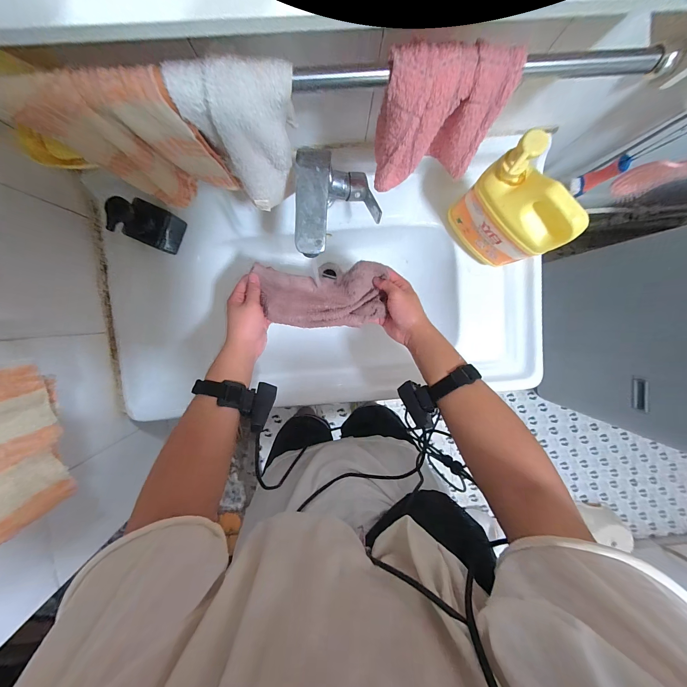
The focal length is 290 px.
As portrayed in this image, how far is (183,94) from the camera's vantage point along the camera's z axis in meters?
0.254

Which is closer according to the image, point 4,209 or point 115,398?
point 4,209

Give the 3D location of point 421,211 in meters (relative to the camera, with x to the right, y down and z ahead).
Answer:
(0.149, -0.254, 0.565)

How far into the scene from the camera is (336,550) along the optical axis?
0.941 ft

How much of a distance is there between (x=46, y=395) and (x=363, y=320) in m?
0.408

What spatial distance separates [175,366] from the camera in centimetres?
59.2

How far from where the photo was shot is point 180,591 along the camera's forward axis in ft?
0.774

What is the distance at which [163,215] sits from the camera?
1.629ft

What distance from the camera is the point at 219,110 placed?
25.9cm

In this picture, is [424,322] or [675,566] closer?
[424,322]

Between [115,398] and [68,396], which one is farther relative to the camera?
[115,398]

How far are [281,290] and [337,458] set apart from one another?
0.996 feet

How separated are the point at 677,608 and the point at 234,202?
691mm

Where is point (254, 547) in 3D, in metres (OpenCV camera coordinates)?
(-0.094, 0.216, 0.311)

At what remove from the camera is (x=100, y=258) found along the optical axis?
51.6 cm

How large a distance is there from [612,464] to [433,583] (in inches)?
61.78

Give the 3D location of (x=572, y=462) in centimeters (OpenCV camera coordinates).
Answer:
(102.7, 53.4, 131.6)

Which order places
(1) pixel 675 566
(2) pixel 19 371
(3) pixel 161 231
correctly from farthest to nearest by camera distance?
1. (1) pixel 675 566
2. (3) pixel 161 231
3. (2) pixel 19 371

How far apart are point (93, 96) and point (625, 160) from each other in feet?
2.332

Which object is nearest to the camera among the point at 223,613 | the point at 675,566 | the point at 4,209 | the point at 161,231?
the point at 223,613

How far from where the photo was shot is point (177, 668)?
0.191m

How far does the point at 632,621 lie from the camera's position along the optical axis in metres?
0.190

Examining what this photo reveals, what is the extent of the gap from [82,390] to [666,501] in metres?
2.107
